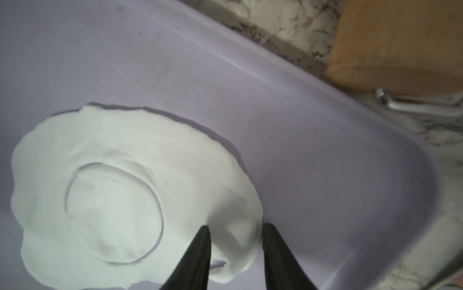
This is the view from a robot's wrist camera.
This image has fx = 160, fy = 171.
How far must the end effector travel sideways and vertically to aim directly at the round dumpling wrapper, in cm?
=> Left 8 centimeters, up 1 centimeter.
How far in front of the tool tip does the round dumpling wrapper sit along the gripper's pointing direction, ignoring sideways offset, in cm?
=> About 1 centimeter.
